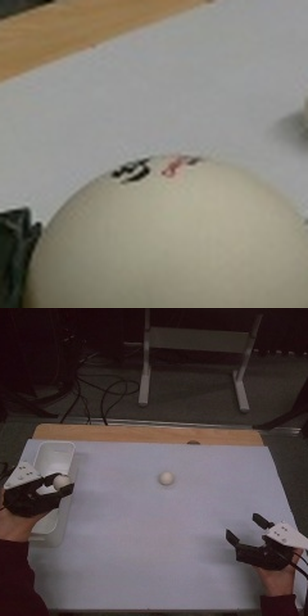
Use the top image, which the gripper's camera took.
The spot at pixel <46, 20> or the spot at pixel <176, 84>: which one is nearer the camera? the spot at pixel <176, 84>
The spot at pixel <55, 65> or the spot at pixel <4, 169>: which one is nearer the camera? the spot at pixel <4, 169>
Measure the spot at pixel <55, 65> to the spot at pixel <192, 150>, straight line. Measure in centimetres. approx. 11.4 cm
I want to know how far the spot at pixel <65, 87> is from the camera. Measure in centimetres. approx. 41.9 cm
